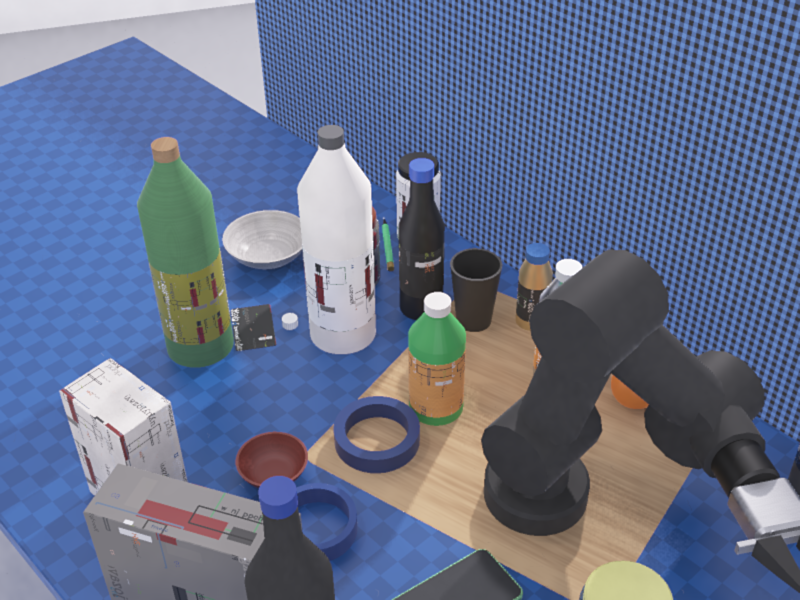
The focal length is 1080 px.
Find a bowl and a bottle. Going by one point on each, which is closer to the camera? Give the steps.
Bowl: at (264, 239), depth ≈ 159.3 cm
Bottle: at (337, 247), depth ≈ 129.6 cm
Compare the depths: 129.6 < 159.3
Closer: bottle
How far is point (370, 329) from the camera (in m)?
1.411
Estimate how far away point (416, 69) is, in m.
1.985
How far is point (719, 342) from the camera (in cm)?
173.0
